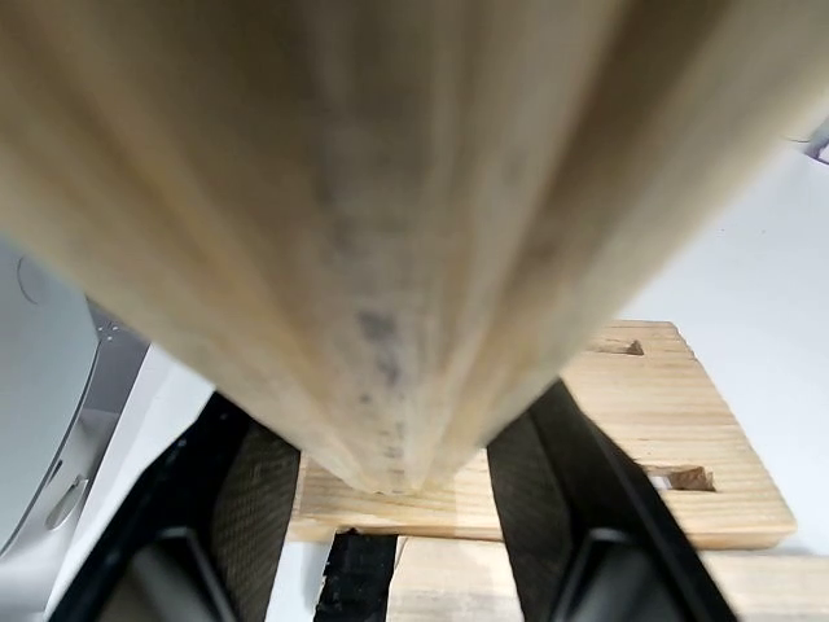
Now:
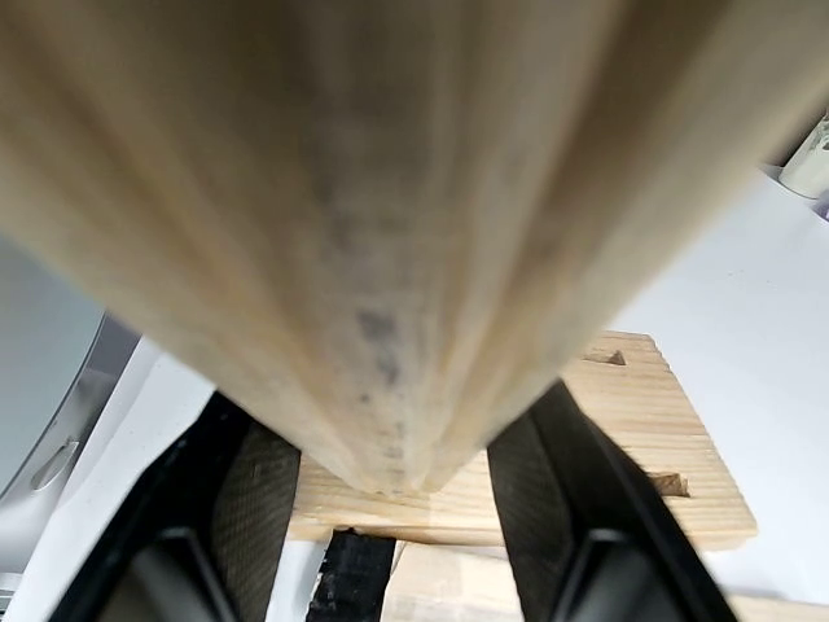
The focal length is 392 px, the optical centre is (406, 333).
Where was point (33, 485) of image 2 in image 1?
[48, 525]
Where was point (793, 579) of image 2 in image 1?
[814, 533]
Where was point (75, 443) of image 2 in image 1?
[85, 481]
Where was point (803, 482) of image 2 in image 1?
[817, 432]
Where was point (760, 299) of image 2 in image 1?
[755, 252]
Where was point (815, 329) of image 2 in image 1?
[815, 275]
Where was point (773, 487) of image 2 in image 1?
[785, 441]
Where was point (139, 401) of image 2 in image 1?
[141, 433]
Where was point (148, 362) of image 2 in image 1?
[147, 395]
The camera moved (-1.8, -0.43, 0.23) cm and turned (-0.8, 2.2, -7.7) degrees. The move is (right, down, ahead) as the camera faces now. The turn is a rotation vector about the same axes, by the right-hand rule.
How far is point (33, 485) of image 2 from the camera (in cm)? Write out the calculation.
In image 1: (48, 525)
Lens distortion: small
Without the rotation = (48, 525) rotated by (0.8, -2.2, 7.7) degrees = (-2, 473)
Shift in x = -2 − 33 = -35 px
Pixels from centre = -2 − 406 = -408 px
Depth = (focal length × move right − pixels from centre × move ahead) / shift = (392 × (-1.8) − (-408) × 0.23) / (-35) = (-705.6 − (-93.84)) / (-35) = -611.76 / (-35) = 17.5 cm
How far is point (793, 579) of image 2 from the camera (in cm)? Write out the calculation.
In image 1: (814, 533)
Lens distortion: too large to triangulate
Depth by eye ≈ 18.6 cm
